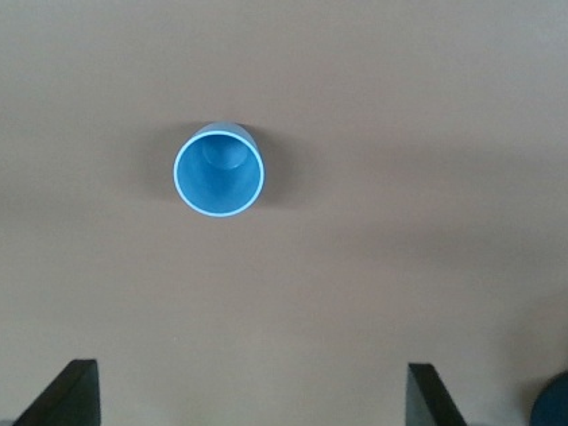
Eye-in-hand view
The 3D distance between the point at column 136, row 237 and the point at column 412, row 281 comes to 32 centimeters.
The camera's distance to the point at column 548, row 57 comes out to 52 centimeters.
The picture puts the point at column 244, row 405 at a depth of 67 centimeters.
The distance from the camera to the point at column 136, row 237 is 59 centimeters.
